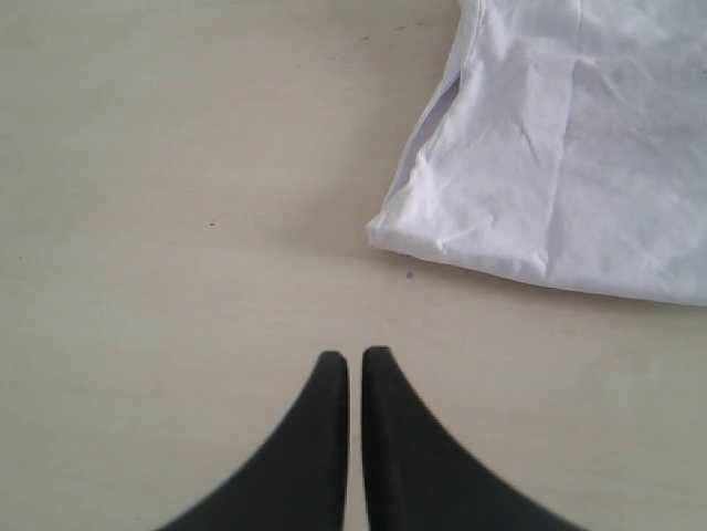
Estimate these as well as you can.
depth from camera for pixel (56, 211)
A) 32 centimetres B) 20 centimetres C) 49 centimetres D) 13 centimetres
C)
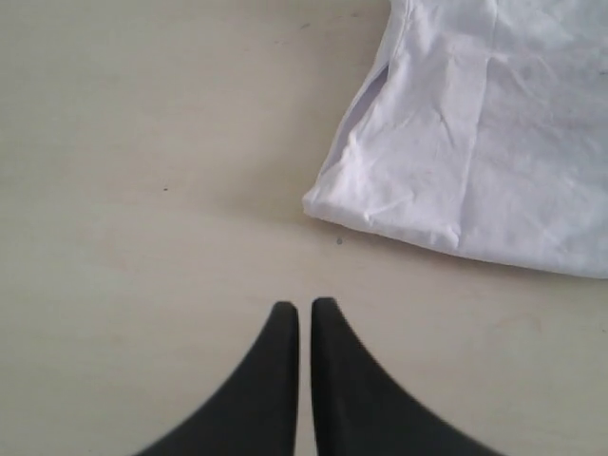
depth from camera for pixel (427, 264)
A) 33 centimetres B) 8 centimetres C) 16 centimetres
A)
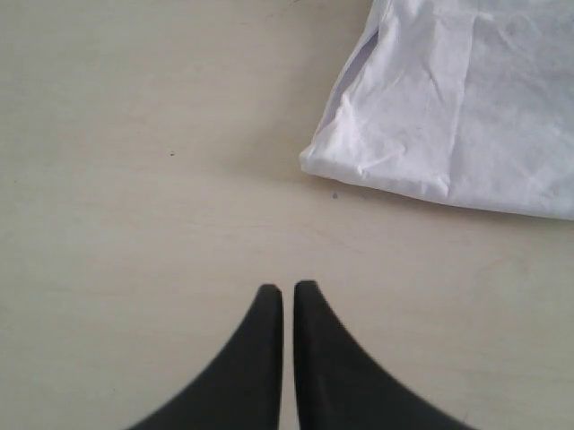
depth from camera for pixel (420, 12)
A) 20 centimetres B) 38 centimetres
B)
